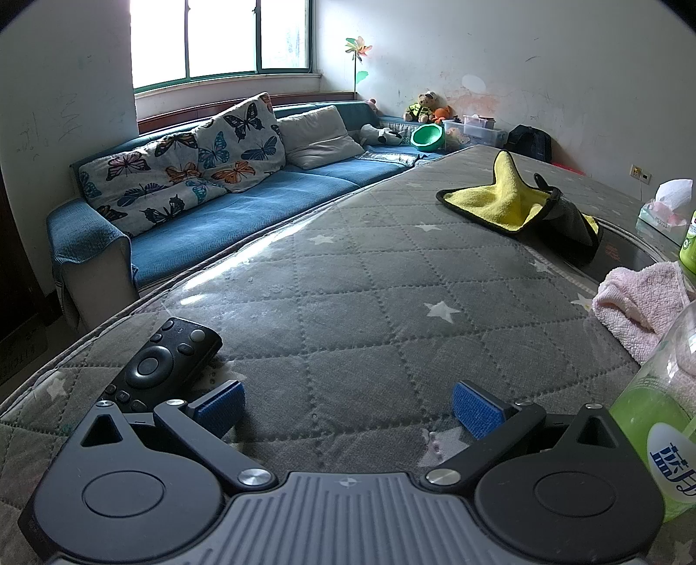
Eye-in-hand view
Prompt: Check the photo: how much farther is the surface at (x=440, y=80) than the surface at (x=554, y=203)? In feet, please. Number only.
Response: 5.9

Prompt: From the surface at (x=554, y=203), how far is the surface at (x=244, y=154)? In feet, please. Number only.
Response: 5.2

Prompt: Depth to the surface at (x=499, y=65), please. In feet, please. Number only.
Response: 5.7

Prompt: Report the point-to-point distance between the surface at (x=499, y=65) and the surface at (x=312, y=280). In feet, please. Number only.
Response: 8.5

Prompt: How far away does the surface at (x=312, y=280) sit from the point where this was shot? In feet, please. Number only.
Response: 0.8

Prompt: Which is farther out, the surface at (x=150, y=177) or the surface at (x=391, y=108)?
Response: surface at (x=391, y=108)

